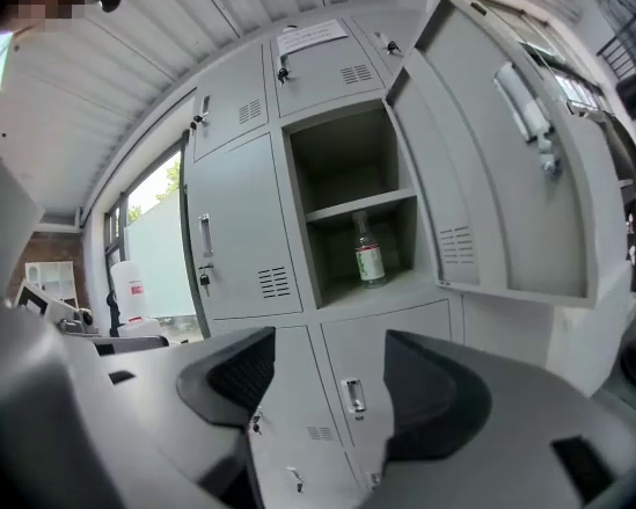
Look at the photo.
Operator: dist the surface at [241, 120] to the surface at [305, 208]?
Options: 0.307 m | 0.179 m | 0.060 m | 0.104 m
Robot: 0.307 m
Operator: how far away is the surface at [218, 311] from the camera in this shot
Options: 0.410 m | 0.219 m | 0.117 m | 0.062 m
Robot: 0.410 m
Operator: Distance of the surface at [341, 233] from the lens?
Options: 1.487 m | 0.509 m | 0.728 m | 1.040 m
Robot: 0.728 m
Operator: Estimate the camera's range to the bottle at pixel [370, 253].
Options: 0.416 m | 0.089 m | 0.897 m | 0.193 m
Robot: 0.416 m
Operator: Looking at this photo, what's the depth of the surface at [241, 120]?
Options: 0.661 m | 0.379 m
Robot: 0.379 m
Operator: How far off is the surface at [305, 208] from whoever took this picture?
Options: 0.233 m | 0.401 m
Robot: 0.401 m
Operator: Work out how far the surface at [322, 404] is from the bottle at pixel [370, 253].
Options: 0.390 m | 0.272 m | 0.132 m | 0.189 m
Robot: 0.390 m
